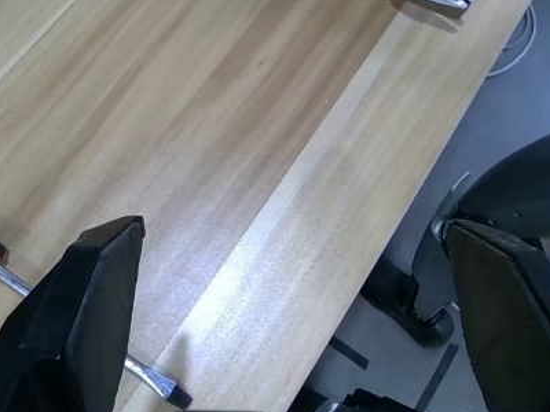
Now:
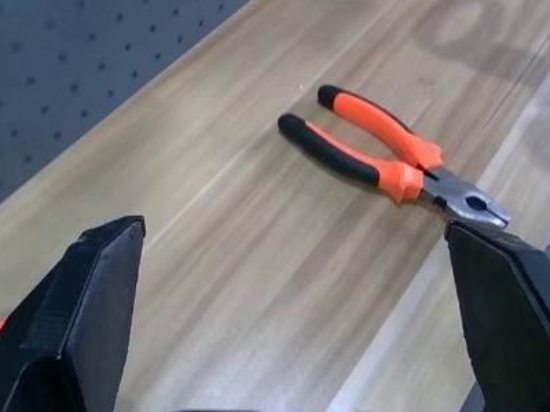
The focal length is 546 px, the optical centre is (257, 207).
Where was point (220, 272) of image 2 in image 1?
[122, 72]
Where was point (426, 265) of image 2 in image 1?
[370, 59]
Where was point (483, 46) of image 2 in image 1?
out of view
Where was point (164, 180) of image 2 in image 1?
out of view
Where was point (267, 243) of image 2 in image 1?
[180, 36]
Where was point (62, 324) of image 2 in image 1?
on the gripper
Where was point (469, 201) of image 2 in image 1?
out of view
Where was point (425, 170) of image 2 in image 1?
out of view
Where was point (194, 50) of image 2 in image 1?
out of view
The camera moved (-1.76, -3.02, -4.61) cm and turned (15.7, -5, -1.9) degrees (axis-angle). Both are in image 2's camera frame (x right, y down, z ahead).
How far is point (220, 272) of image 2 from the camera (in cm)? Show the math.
In image 1: (122, 72)
Lens distortion: small
Without the rotation = (122, 72) rotated by (-15.7, 5, 1.9) degrees = (177, 222)
Disparity in y = 222 - 272 = -50 px
Pixels from centre = 222 - 207 = 15 px
Depth = (focal length * move down - pixels from centre * move ahead) / disparity = (546 * (-3.02) - 15 * (-4.61)) / (-50) = (-1648.92 - (-69.15)) / (-50) = -1579.77 / (-50) = 31.6 cm
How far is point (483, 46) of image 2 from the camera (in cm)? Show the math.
In image 1: out of view, so can't triangulate
Depth ~ 41.7 cm
